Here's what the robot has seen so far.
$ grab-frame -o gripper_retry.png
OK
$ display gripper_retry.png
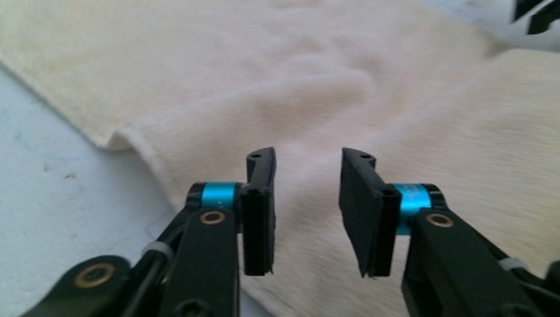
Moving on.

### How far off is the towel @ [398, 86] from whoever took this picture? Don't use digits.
Twenty-four centimetres.

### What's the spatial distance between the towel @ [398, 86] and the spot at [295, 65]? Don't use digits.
Nine centimetres.

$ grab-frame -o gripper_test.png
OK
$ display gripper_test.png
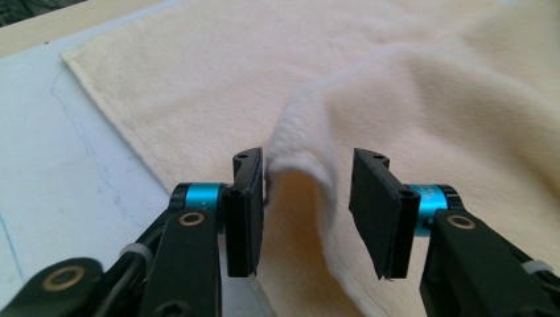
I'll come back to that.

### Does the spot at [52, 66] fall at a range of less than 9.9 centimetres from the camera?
No.

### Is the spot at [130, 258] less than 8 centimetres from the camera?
Yes.

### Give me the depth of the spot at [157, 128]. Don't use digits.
Nineteen centimetres.

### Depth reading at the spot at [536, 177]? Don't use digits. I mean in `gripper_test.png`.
Seventeen centimetres.

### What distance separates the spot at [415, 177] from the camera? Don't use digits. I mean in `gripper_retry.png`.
Eighteen centimetres.

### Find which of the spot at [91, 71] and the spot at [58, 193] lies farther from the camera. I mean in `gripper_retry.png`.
The spot at [91, 71].

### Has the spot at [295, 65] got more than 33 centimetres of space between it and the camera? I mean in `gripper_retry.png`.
No.

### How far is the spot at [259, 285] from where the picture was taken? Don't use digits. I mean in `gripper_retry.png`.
Twelve centimetres.

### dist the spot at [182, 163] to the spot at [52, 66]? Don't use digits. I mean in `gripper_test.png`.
Fourteen centimetres.

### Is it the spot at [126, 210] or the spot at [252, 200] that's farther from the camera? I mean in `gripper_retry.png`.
The spot at [126, 210].

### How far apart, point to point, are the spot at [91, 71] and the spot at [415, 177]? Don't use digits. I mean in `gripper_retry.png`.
Twenty-three centimetres.

